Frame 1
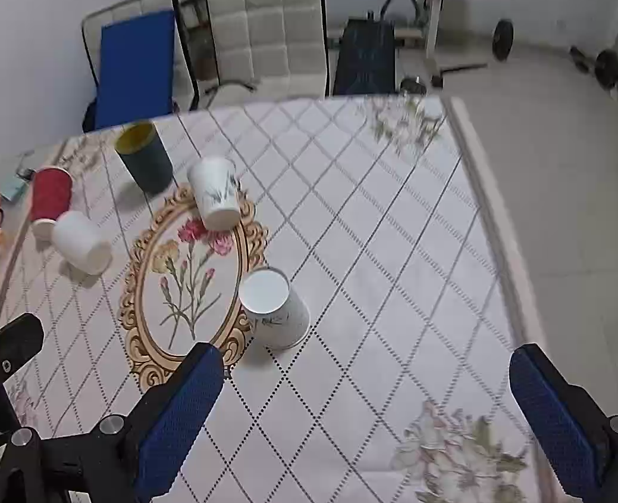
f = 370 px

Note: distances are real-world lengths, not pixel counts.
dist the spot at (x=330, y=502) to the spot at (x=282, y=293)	236 mm
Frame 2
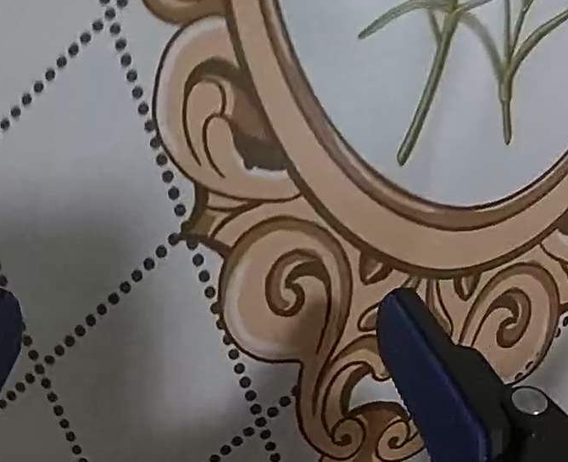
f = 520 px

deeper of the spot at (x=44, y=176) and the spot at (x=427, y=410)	the spot at (x=44, y=176)
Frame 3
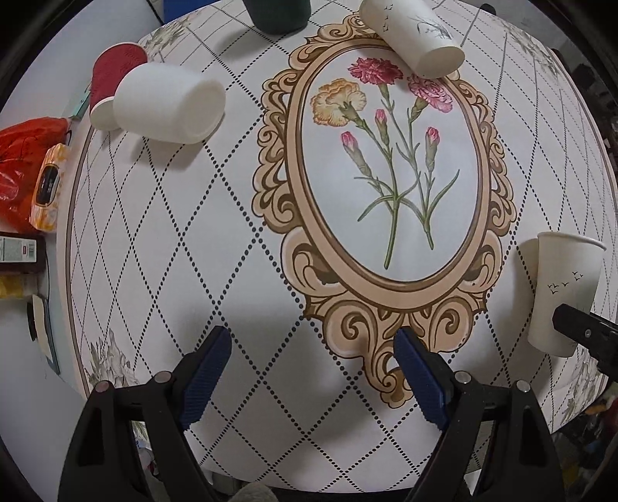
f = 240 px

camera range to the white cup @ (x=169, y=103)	123 mm
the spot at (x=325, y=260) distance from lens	165 mm
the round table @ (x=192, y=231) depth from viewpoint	179 mm
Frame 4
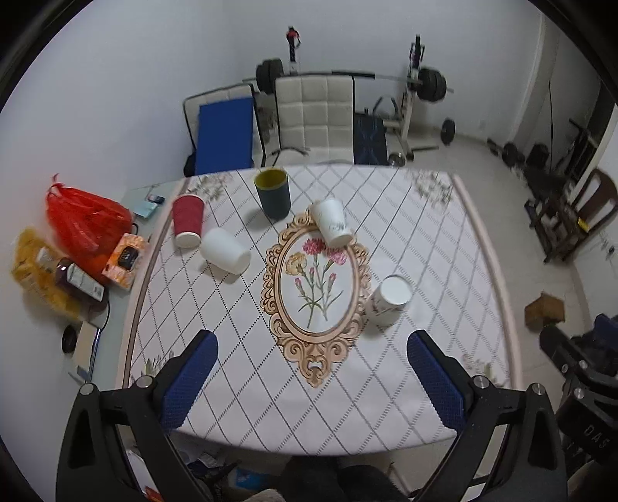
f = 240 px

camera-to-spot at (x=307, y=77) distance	931 mm
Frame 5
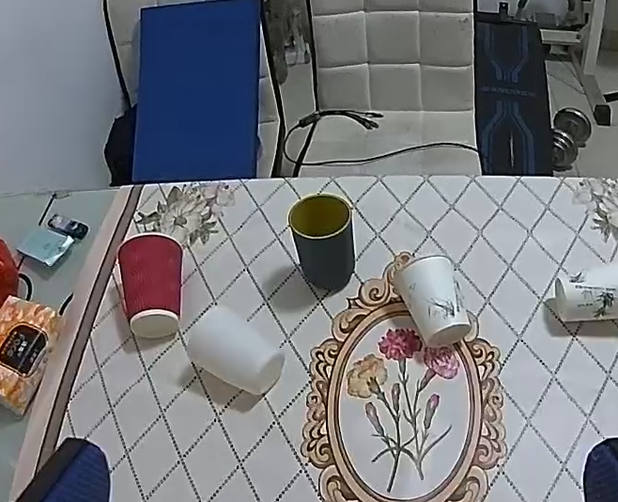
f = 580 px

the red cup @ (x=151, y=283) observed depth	708 mm
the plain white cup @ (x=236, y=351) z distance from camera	629 mm
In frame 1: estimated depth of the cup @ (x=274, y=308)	361 mm
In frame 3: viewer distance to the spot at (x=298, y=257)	168 mm
